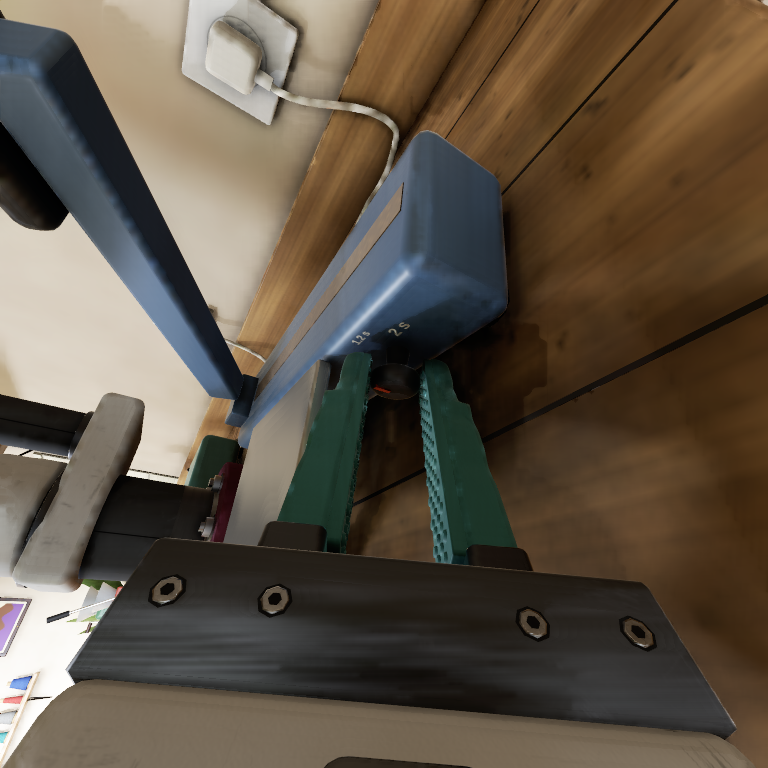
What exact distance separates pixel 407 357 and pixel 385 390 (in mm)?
19

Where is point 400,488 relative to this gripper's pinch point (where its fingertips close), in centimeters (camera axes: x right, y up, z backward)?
(0.3, -5.7, -1.7)

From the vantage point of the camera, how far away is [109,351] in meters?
0.715

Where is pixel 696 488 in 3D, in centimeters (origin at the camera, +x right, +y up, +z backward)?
(6.9, -2.3, -8.2)

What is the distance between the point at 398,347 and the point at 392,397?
0.022 meters

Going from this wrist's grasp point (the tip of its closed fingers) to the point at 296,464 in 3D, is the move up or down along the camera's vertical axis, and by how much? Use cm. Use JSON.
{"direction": "down", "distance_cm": 4.0}

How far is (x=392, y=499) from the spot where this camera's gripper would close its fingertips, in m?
0.066

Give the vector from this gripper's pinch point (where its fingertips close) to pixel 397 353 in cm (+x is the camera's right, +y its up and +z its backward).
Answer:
(0.1, 0.8, 0.5)

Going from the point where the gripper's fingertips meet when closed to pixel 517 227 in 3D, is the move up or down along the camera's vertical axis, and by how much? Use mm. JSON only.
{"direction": "up", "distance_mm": 65}

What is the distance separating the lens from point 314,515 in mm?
79

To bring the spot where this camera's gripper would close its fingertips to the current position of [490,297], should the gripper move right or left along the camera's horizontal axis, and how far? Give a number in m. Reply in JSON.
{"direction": "right", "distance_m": 0.034}

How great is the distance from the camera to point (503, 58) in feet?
0.755

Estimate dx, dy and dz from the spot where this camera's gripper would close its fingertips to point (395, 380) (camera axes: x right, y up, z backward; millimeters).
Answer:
(-1, -4, 16)

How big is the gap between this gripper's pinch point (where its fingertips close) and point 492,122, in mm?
166

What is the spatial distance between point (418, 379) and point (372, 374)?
2.0 centimetres

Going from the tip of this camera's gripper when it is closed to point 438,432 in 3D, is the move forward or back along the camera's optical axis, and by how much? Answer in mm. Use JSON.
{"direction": "back", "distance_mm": 55}

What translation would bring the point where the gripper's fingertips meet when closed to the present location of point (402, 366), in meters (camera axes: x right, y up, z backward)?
(0.002, 0.002, 0.014)

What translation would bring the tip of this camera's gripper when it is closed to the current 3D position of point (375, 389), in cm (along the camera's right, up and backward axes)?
(-0.9, -0.7, 0.8)

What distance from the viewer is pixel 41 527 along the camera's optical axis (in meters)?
0.314

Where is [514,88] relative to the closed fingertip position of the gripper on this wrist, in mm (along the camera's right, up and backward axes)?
(67, 159, -39)
